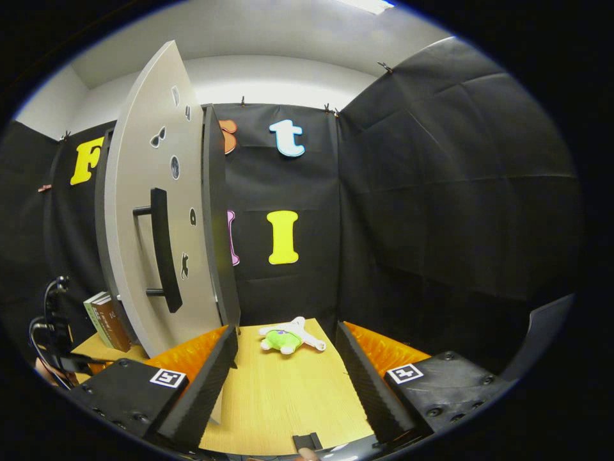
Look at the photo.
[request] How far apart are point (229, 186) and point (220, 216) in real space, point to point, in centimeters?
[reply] 35.8cm.
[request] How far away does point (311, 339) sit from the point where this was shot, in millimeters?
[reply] 647mm.
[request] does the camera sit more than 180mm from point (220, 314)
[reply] Yes.
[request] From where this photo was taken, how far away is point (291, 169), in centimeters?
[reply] 96.4cm.
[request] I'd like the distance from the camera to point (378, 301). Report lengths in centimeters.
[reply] 85.3cm.
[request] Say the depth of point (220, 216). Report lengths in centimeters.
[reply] 57.0cm.
